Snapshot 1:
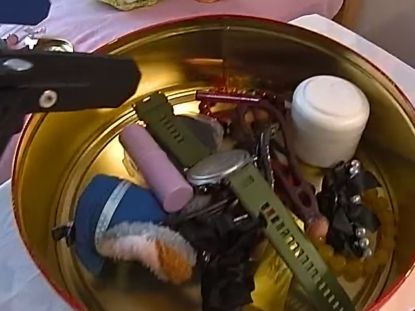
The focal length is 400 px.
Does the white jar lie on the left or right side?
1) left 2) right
2
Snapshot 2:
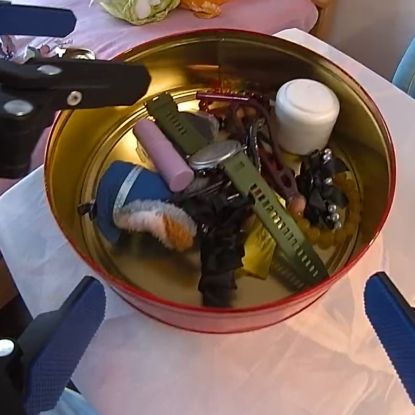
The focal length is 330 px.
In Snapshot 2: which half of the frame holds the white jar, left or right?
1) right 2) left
1
